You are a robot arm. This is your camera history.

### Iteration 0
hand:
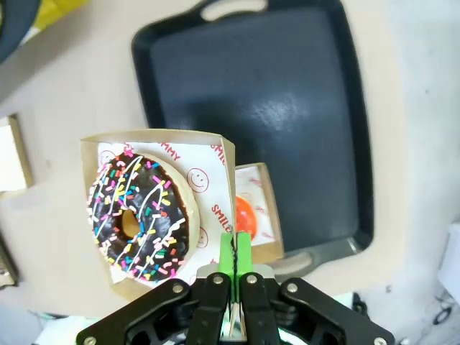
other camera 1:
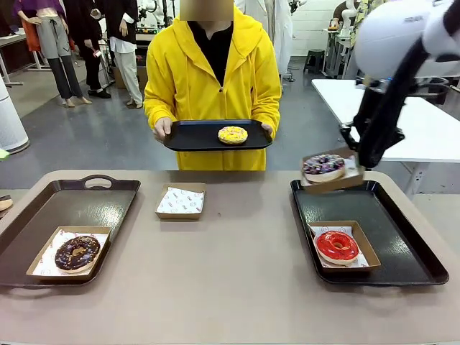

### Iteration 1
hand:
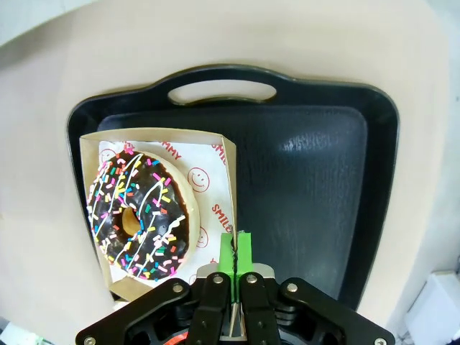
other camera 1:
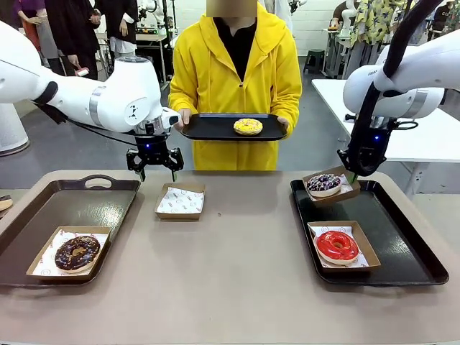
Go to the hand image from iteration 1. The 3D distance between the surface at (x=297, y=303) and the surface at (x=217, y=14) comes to 0.21 m.
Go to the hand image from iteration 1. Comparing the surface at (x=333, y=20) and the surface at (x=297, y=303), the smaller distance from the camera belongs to the surface at (x=297, y=303).

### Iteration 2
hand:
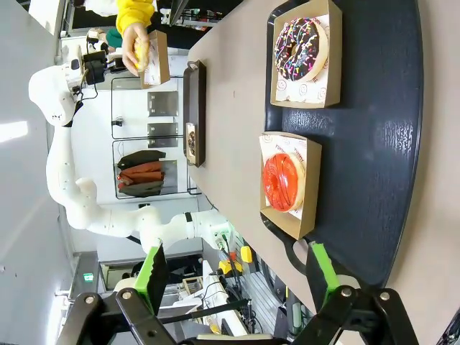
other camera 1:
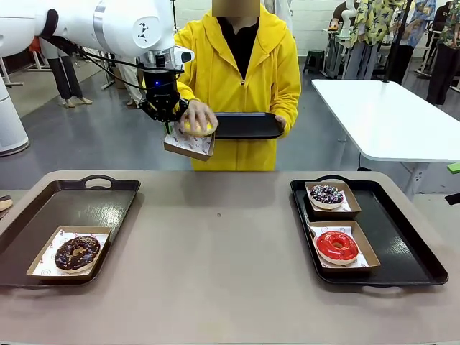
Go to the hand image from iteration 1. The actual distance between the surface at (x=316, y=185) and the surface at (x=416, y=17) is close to 0.19 m.
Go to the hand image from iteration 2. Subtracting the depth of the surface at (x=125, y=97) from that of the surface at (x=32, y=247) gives -1.29 m.
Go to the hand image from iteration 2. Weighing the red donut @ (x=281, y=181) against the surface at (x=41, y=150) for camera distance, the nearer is the red donut @ (x=281, y=181).
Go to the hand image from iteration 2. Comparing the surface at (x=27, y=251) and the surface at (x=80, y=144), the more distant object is the surface at (x=80, y=144).
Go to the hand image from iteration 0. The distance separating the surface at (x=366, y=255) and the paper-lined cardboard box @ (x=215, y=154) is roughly 0.37 m.
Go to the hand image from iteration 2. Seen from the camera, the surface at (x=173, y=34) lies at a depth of 2.41 m.
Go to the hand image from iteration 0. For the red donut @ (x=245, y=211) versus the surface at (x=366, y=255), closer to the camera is the red donut @ (x=245, y=211).
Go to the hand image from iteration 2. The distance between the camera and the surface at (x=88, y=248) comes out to 4.04 m.
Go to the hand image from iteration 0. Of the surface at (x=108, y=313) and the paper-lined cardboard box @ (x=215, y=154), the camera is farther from the surface at (x=108, y=313).
